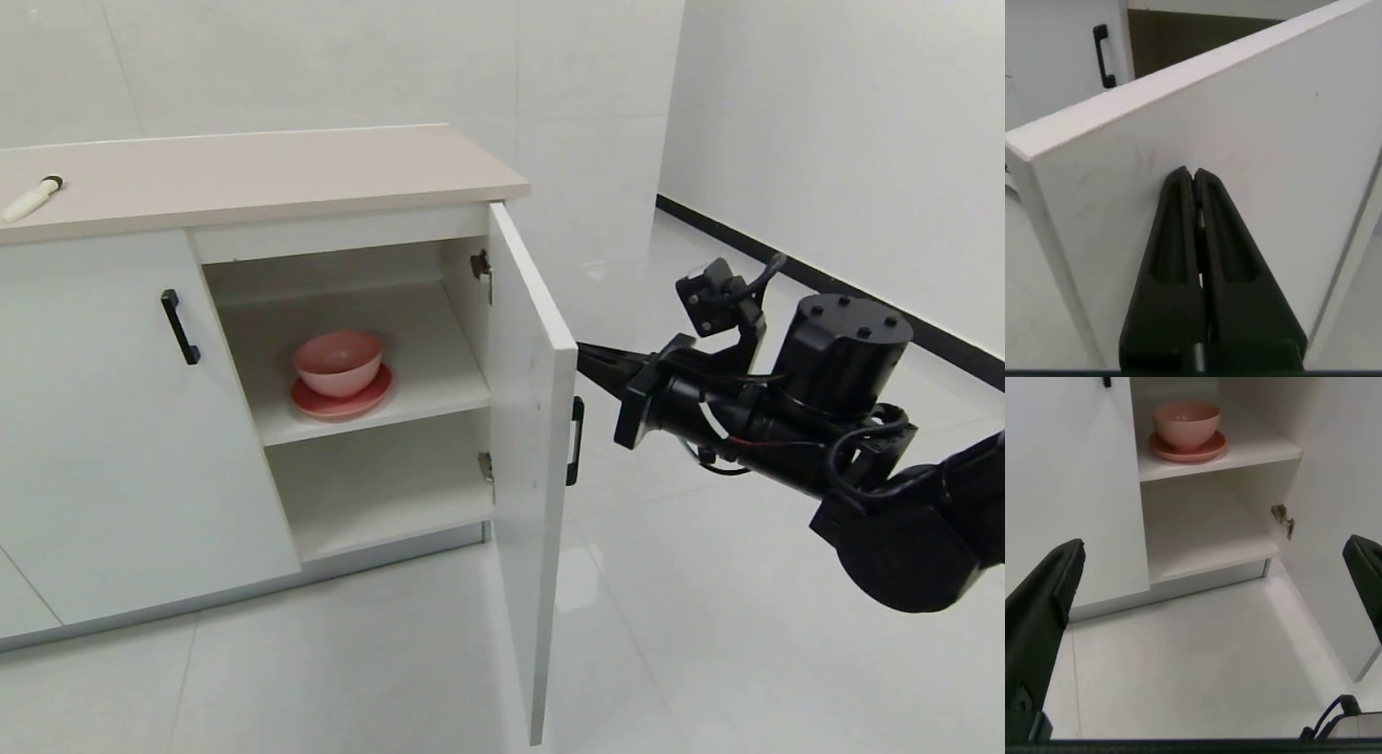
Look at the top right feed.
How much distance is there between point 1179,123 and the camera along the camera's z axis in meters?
0.110

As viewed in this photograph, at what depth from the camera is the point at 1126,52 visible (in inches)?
20.73

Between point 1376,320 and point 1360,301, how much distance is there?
60mm

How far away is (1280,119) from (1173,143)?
68 millimetres

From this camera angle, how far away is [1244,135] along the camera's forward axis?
0.141m

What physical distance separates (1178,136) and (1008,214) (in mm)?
1209

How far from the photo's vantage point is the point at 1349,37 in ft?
0.611

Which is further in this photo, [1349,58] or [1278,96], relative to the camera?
[1349,58]

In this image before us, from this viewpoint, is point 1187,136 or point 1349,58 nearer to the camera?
point 1187,136

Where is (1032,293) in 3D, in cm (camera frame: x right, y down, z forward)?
(-42.4, 27.9, 88.2)

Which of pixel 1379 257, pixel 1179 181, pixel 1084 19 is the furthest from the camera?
pixel 1379 257

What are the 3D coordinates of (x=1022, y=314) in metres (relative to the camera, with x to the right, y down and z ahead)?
(-0.429, 0.318, 0.836)

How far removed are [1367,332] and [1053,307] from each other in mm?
732

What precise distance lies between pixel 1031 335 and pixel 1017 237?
1.194 feet

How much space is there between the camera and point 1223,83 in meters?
0.120

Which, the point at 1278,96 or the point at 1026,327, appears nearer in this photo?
the point at 1278,96

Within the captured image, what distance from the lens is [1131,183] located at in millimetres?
108

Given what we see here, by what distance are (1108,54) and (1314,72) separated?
0.458 metres

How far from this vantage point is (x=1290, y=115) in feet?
0.545

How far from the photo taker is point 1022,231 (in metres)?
1.066

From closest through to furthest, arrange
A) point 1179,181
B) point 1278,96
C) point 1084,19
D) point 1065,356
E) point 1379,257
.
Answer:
1. point 1179,181
2. point 1278,96
3. point 1084,19
4. point 1065,356
5. point 1379,257

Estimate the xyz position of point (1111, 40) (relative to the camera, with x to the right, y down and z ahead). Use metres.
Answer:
(-0.129, -0.231, 0.533)

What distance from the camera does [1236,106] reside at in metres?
0.130
